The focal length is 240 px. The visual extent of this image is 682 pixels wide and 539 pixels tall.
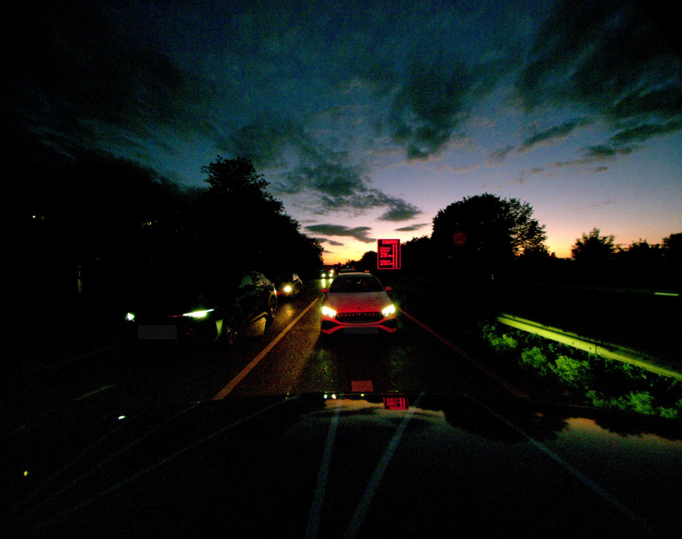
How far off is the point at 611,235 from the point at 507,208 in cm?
1243

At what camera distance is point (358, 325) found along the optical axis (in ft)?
15.8

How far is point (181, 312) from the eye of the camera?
4524mm

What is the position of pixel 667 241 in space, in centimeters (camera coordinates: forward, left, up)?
(5836, -7922, 746)

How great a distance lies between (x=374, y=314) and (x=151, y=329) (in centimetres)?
404

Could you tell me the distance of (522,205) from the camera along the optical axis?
97.0ft

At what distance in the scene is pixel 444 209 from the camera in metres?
37.6

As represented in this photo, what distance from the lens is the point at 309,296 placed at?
1536 centimetres

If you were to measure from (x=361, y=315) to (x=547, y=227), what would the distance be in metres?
33.5

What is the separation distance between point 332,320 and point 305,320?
3.29m

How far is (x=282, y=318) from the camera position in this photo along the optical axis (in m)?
8.63

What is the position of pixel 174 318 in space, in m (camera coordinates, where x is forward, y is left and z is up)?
(4.25, 2.97, -0.81)

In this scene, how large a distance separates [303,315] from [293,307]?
230cm

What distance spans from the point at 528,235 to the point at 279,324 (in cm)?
3092

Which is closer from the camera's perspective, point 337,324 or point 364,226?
point 337,324

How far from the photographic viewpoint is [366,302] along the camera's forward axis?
226 inches

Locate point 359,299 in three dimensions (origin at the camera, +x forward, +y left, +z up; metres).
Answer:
(5.96, -0.42, -0.67)

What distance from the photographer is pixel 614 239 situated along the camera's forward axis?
27.4 m

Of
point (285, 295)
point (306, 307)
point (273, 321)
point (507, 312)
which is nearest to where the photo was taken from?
point (507, 312)

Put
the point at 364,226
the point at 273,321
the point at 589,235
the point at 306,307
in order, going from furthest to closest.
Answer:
the point at 589,235, the point at 364,226, the point at 306,307, the point at 273,321

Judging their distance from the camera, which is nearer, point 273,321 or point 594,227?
point 273,321

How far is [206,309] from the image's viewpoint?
4693 mm

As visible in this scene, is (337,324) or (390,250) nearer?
(337,324)
